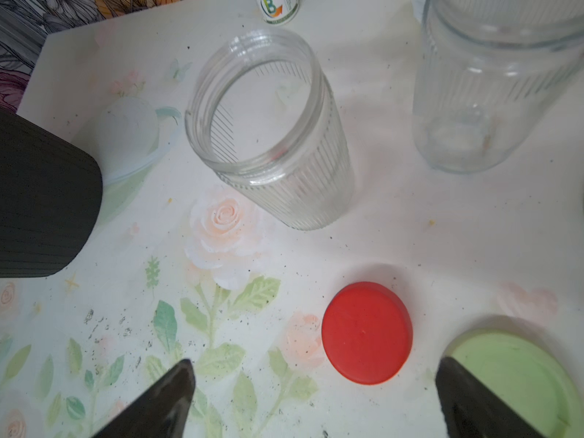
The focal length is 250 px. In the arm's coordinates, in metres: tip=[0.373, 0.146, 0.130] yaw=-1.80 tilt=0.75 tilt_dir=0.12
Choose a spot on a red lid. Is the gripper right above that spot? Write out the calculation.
Red lid: at (368, 333)
Going straight down, the gripper lands at: (356, 331)
Error right in the picture ≈ 0.008 m
Error up in the picture ≈ -0.001 m
Picture right, in the arm's axes = (cos(yaw), sin(yaw)) = (cos(-1.80), sin(-1.80)) = (-0.227, -0.974)
Picture up, in the arm's axes = (-sin(yaw), cos(yaw)) = (0.974, -0.227)
Move = error right · picture right + error up · picture up = 0.008 · (-0.227, -0.974) + (-0.001) · (0.974, -0.227) = (-0.003, -0.008) m
Goal = tip + move = (0.373, 0.146) + (-0.003, -0.008) = (0.370, 0.138) m
Distance to move = √((-0.003)² + (-0.008)²) = 0.009 m
Lined up (within 0.02 m)? 0.009 < 0.02, so yes
